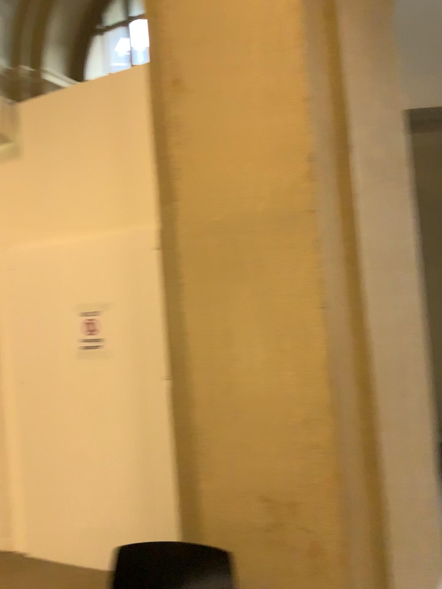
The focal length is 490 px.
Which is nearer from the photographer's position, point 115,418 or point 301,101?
point 301,101

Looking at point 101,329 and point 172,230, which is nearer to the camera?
point 172,230

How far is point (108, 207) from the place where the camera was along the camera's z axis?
3.13m

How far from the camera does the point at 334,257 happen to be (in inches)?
65.0

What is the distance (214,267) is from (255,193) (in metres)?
0.30

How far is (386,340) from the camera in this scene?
184cm

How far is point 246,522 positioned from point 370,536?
0.43 meters

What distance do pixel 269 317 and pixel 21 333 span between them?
7.61 ft

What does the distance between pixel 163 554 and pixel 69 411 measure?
5.92ft

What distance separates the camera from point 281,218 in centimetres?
166

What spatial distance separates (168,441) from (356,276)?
1.69 m

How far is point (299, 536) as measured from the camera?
1.63m

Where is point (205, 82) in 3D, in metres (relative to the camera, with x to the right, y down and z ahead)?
(-0.06, -0.76, 1.77)

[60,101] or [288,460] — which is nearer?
[288,460]

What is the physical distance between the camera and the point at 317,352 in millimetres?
1605

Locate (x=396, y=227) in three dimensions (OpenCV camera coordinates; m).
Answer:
(0.71, -0.27, 2.00)

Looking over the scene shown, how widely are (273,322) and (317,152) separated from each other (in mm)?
587

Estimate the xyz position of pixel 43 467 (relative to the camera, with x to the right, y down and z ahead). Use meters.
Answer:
(-1.20, 1.17, 3.30)

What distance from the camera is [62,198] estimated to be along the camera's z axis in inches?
129

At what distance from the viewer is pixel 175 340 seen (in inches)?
81.6

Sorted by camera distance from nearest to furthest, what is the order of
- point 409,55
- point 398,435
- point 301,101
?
point 301,101, point 398,435, point 409,55

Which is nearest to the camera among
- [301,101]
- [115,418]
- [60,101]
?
[301,101]

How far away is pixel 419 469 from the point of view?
201 cm
